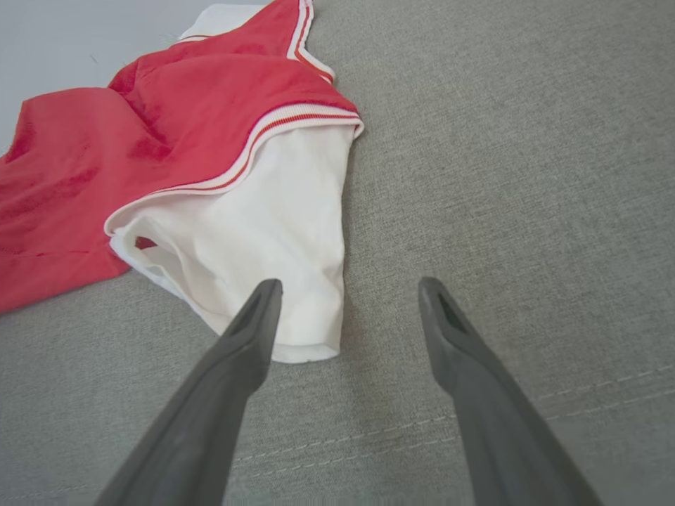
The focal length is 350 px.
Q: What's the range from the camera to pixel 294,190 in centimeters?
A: 16.4
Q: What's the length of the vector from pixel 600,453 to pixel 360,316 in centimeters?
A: 9.0
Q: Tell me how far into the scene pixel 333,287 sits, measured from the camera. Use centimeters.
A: 13.7
